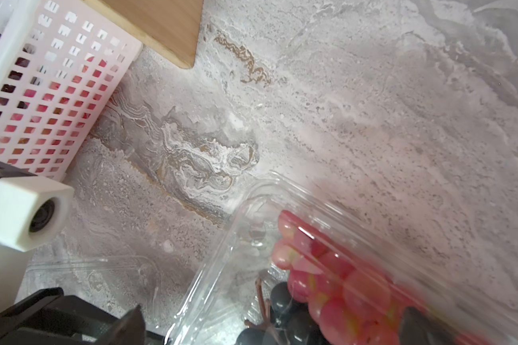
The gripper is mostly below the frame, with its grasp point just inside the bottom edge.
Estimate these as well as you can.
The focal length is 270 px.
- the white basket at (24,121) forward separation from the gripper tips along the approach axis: 5.5 in.
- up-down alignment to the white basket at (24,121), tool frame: Up: 1.0 in.
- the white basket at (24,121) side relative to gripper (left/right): Left.
